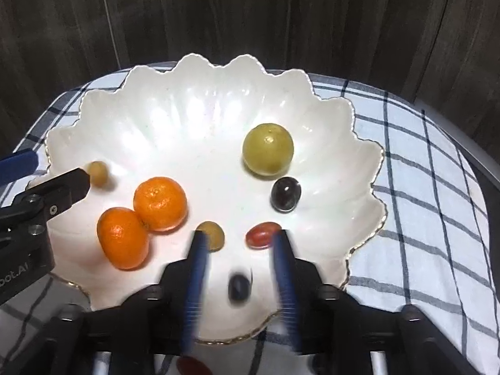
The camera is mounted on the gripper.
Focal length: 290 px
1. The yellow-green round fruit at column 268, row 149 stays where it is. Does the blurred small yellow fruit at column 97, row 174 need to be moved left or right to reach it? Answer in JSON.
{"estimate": "right"}
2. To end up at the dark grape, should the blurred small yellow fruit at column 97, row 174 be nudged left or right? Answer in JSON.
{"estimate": "right"}
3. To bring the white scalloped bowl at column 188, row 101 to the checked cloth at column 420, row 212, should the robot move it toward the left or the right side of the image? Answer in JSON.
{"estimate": "right"}
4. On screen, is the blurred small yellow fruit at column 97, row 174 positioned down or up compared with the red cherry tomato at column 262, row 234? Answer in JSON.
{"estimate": "up"}
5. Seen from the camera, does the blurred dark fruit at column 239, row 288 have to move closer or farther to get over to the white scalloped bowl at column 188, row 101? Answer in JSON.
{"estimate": "farther"}
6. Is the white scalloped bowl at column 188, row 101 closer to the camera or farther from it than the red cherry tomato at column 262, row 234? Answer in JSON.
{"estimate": "farther"}
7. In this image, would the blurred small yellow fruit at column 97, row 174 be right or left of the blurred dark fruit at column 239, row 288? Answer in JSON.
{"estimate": "left"}
